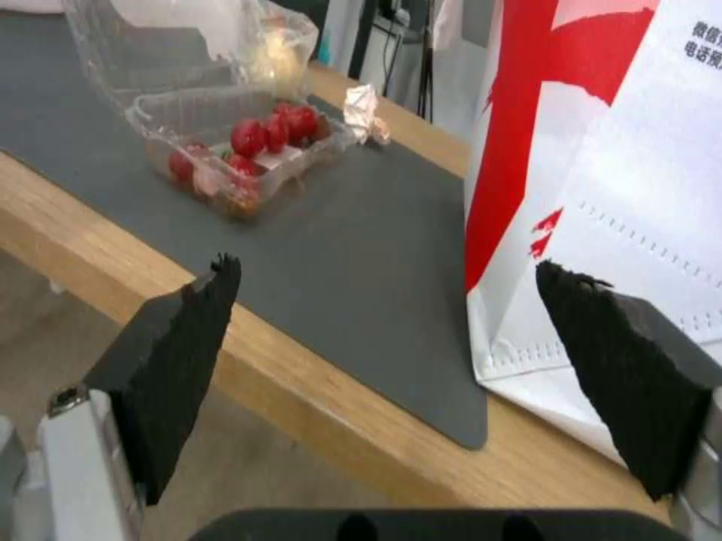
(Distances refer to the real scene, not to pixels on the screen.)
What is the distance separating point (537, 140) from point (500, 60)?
2.72 inches

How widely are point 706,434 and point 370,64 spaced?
5.912 ft

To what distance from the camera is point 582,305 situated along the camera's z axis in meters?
0.105

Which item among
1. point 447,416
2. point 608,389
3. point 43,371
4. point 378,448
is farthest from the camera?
point 43,371

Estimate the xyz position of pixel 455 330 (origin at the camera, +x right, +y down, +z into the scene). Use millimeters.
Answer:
(67, 32, 260)

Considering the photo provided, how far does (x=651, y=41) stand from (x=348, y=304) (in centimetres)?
18.4

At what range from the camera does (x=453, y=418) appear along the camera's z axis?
19.9 cm

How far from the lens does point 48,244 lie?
18.9 cm

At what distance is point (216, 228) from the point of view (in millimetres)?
243

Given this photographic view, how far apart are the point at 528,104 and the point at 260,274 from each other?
0.579 feet

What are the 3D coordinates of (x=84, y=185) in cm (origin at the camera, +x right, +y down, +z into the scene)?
(-16.8, -3.8, 22.0)

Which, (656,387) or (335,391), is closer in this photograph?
(656,387)

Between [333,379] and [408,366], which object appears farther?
[408,366]

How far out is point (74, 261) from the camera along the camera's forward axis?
18.8cm

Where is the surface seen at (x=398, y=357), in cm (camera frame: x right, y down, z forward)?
(2.2, 3.9, 21.7)

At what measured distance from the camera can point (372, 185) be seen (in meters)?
0.393

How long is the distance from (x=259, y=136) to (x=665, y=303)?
281 millimetres

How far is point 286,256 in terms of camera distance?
25.0cm

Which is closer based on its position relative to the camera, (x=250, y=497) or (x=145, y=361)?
(x=145, y=361)

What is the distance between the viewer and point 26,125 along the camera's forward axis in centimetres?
23.5

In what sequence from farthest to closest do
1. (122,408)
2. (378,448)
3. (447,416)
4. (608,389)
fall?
(447,416) → (378,448) → (608,389) → (122,408)

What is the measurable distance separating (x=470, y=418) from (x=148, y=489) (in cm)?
16.8

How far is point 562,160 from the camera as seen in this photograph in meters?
0.188
